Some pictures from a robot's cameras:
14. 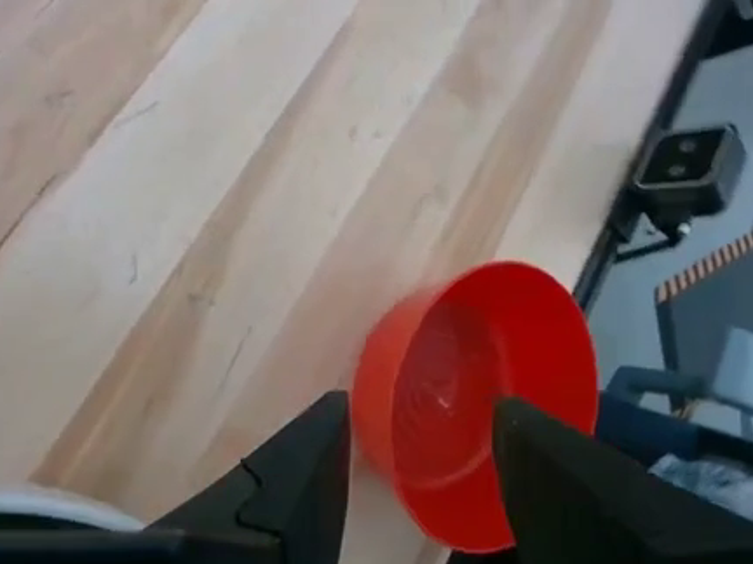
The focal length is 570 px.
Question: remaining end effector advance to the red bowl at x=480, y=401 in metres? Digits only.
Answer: 0.158

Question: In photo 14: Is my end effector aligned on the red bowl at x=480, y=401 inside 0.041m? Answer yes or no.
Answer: no

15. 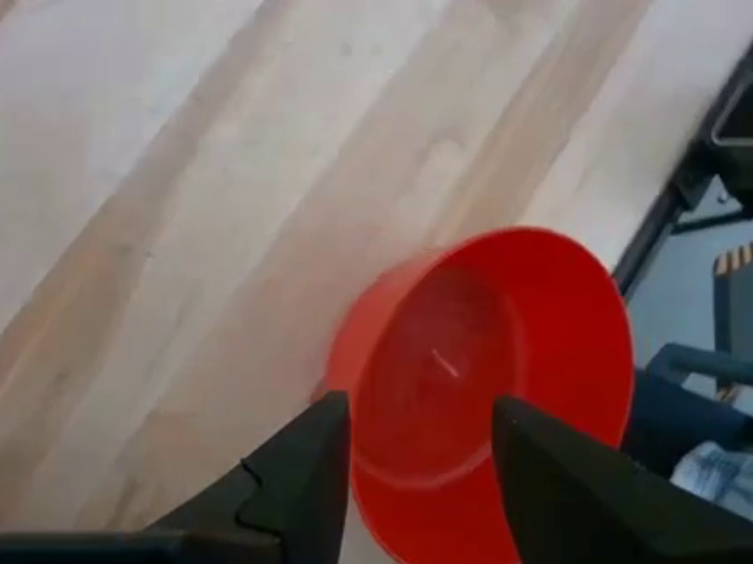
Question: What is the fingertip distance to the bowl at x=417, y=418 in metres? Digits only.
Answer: 0.119

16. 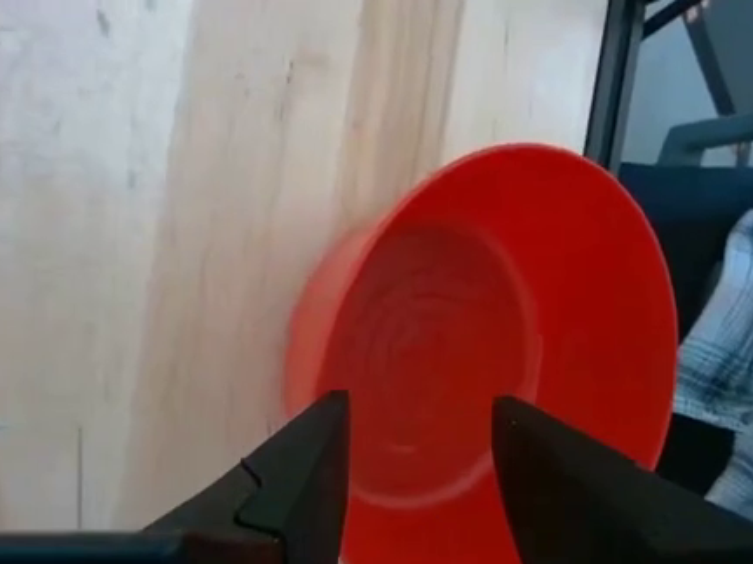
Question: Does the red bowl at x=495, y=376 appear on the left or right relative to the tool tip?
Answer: right

